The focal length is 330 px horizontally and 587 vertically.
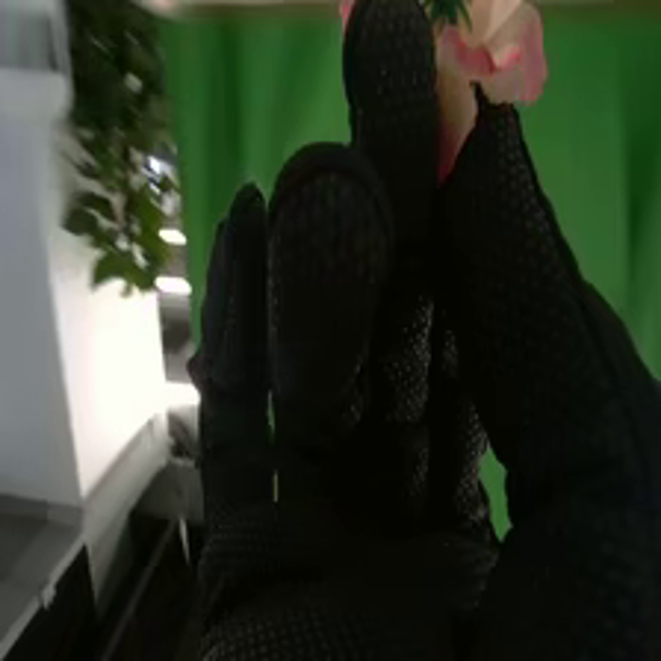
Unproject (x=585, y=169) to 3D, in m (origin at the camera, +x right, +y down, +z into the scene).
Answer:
(0.785, -0.277, 1.028)

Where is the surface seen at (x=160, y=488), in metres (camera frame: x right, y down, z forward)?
(-1.721, 0.899, 3.301)

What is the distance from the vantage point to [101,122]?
7.528ft

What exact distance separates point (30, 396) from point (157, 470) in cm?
118.2

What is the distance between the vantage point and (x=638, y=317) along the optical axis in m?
1.102

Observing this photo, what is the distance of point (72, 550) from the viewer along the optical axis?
2562mm

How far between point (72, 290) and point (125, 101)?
0.858 meters

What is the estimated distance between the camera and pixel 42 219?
2.155 metres

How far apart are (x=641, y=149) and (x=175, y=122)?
1537mm

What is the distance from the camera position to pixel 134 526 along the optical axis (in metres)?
3.138

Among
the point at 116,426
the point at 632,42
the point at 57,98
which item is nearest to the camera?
the point at 632,42

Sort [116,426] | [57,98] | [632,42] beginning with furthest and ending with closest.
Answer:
[116,426]
[57,98]
[632,42]

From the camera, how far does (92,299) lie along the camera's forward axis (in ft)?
8.344

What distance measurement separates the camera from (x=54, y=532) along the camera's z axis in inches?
103.28

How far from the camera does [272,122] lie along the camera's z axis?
3.785ft

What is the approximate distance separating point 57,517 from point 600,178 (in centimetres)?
360.4

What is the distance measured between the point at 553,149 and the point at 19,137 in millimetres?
2864

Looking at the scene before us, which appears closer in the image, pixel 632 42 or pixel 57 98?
pixel 632 42

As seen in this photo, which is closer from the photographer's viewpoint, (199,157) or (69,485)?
(199,157)

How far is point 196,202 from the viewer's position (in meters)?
1.253

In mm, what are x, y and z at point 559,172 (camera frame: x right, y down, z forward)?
(704, -273, 1032)

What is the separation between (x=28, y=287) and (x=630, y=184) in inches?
127.74
